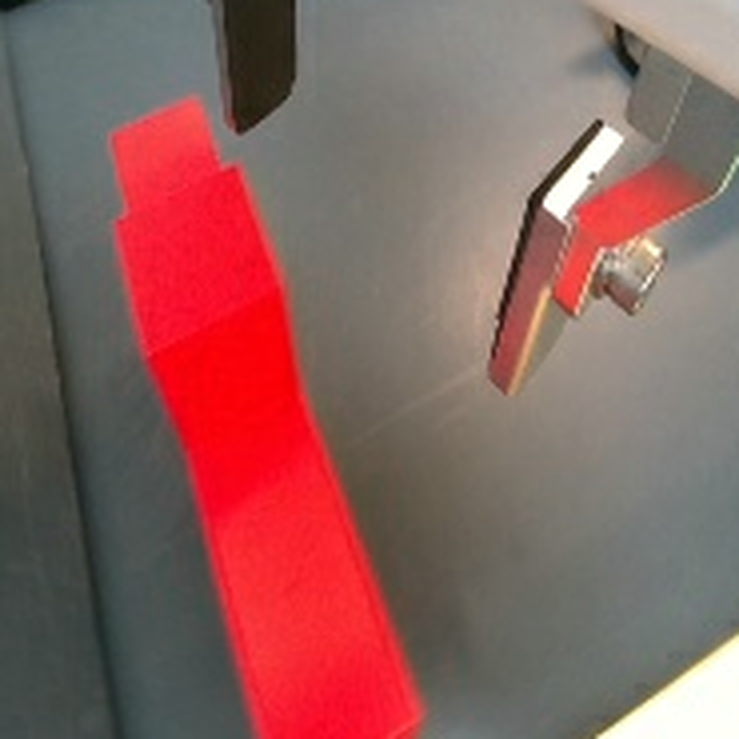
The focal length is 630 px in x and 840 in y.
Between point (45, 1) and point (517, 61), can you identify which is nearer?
point (517, 61)

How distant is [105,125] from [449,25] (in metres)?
0.175

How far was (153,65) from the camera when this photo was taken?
1.009 ft

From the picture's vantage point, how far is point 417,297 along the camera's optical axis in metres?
0.250

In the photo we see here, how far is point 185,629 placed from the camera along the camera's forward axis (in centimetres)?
20.0

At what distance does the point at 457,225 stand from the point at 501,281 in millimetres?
27

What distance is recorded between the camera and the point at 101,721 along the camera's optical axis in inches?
7.00

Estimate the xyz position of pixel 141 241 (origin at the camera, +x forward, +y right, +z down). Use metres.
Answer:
(0.134, -0.050, -0.021)

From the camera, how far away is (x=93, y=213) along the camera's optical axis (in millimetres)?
269

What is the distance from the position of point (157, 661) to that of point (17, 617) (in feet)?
0.142

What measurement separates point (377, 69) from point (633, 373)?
16.0 cm

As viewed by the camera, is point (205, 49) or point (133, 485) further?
point (205, 49)

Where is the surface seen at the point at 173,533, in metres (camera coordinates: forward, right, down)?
(0.213, -0.067, 0.042)

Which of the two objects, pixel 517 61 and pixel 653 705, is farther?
pixel 517 61

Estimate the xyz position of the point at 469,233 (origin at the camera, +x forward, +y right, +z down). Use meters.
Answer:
(0.262, 0.041, -0.043)

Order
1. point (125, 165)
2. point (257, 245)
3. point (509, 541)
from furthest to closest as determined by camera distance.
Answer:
point (509, 541) → point (125, 165) → point (257, 245)

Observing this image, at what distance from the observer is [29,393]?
0.213 metres

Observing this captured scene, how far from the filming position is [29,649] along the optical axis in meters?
0.172

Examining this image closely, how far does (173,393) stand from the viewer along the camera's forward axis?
13.3cm

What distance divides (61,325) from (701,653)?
243 millimetres

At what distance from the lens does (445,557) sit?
0.209 metres

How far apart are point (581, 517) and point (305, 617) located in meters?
0.116

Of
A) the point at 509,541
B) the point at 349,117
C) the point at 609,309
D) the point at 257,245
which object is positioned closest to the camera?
the point at 257,245
